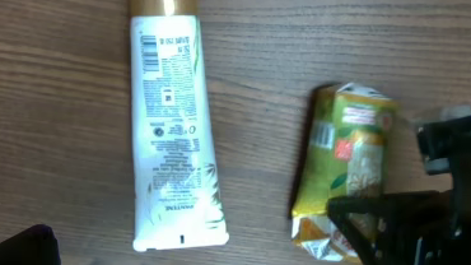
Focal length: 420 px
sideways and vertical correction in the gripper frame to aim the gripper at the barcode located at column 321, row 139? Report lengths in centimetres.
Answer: right 4.2 centimetres; down 9.4 centimetres
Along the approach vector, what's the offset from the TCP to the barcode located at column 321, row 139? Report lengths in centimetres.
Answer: ~20.5 centimetres
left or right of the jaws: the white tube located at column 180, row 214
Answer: left
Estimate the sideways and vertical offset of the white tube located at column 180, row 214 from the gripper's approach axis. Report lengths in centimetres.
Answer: left 6.8 centimetres; down 15.0 centimetres
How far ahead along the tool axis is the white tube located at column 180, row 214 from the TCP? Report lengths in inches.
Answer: ~7.2 inches
